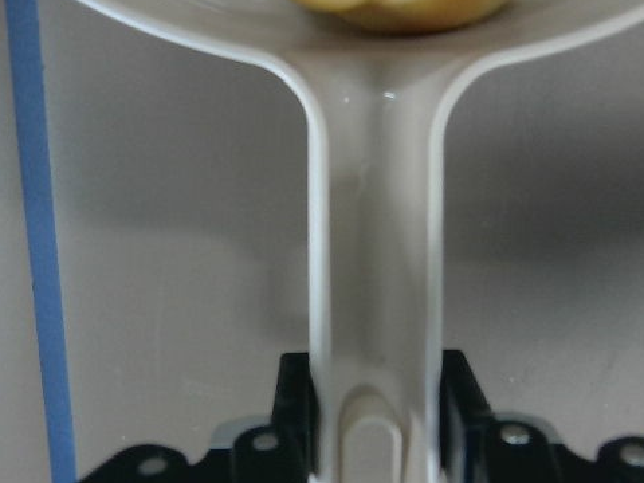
From the viewpoint of this photo, pixel 566,431 is 246 millimetres away.
Looking at pixel 600,121 and pixel 572,409, the one further back is pixel 572,409.
In this photo, of pixel 133,303 and pixel 435,164, the one closer to the camera is pixel 435,164.
The estimated depth of pixel 102,278 from the camera is 222 millimetres.
Pixel 527,305 and pixel 600,121 sit about 69 millimetres from each other.
The distance from the camera to pixel 527,305 comes out to 228 millimetres.
